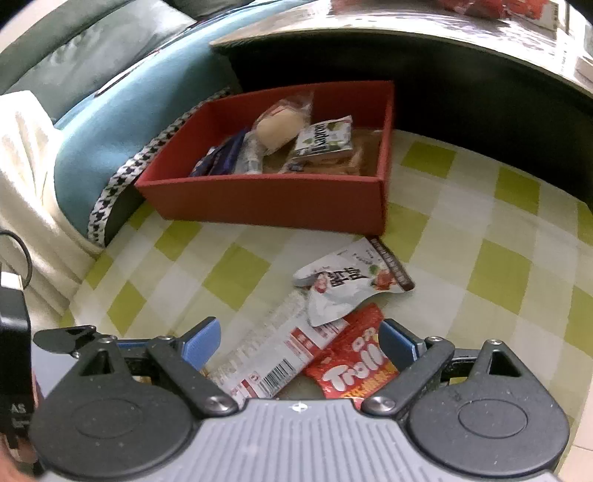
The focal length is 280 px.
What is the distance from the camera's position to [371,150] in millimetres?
273

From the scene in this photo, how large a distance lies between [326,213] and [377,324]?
0.101 metres

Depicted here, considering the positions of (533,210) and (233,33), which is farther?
(233,33)

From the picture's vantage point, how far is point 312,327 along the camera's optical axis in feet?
0.671

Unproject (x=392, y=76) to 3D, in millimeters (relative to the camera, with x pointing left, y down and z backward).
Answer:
(-102, -207, -250)

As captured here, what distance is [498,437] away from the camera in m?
0.038

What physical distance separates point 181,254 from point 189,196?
0.068 metres

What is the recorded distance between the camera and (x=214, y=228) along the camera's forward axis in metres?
0.299

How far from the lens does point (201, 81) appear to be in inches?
13.35

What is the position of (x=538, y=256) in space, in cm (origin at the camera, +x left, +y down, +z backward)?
(-22.5, -0.4, -19.2)

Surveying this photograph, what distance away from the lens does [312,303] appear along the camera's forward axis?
0.216m

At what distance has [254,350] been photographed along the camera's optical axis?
20.0 cm

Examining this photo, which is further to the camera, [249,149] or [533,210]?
[249,149]

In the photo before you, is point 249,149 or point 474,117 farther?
point 249,149

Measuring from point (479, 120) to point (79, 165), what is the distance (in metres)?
0.480

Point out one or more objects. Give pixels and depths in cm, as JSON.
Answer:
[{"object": "long white packet", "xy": [274, 356], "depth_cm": 19.4}]

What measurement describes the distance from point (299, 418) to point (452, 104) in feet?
1.053

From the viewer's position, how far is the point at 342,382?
0.177 metres
